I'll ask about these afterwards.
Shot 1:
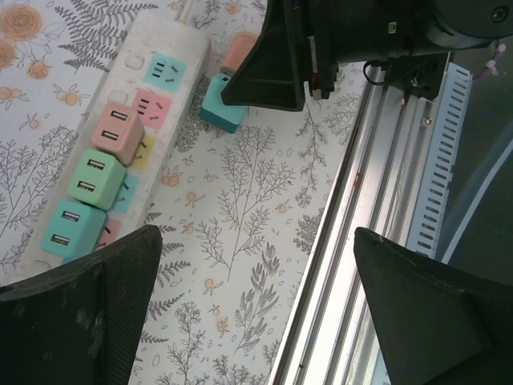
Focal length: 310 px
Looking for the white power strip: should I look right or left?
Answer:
left
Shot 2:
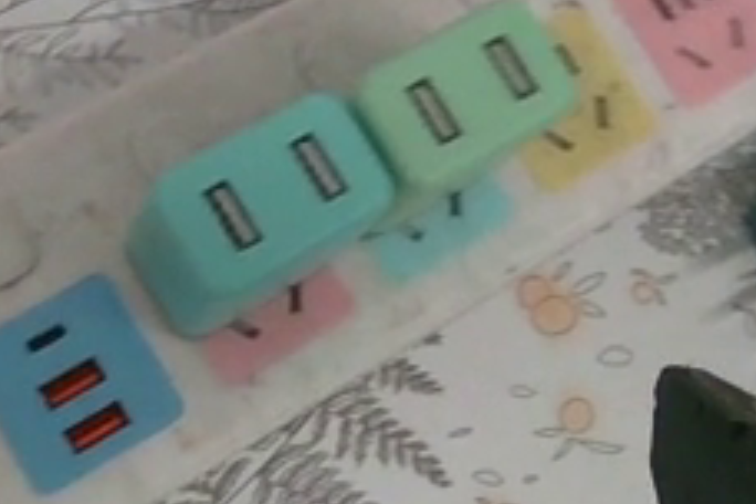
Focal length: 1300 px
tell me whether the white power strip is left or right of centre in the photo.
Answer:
left
